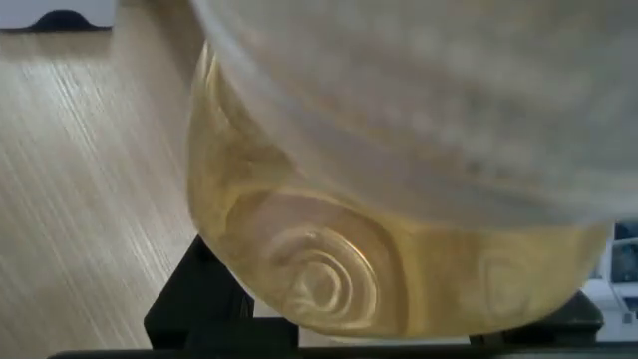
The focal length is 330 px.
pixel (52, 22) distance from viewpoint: 13.1 in
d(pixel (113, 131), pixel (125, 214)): 3.7 in
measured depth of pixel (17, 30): 12.6 in
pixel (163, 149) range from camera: 15.1 in
